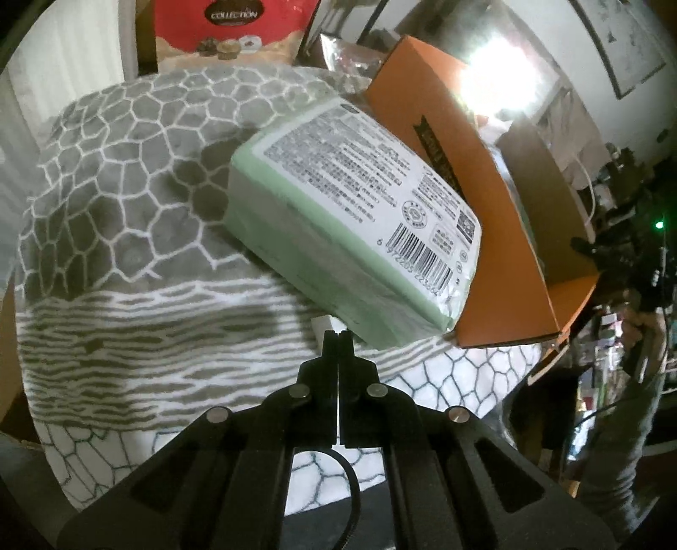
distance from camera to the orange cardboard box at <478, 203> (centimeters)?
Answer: about 15.8 centimeters
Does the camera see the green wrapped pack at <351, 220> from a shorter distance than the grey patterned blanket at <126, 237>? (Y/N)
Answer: Y
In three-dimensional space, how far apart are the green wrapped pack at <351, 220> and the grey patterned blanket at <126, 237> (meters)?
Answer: about 0.150 meters
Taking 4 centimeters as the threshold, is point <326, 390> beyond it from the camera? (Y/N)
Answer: Y
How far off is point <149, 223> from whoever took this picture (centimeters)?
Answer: about 14.1 centimeters
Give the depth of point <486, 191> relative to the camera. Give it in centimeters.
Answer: about 14.8 centimeters
